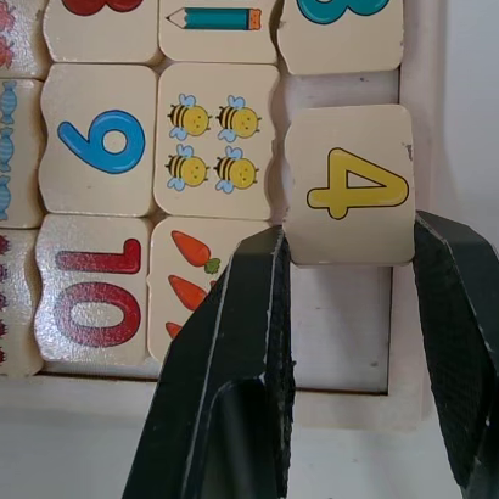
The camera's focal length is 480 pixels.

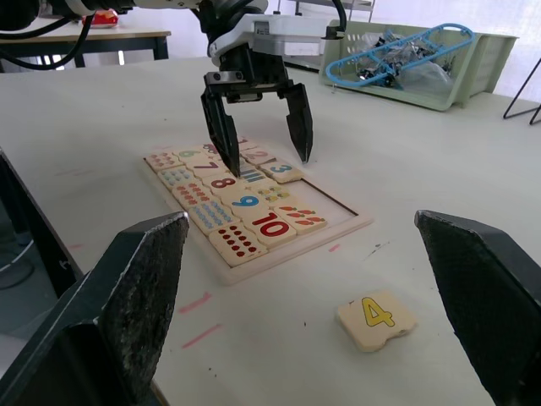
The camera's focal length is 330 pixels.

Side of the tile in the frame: right.
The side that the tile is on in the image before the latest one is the left.
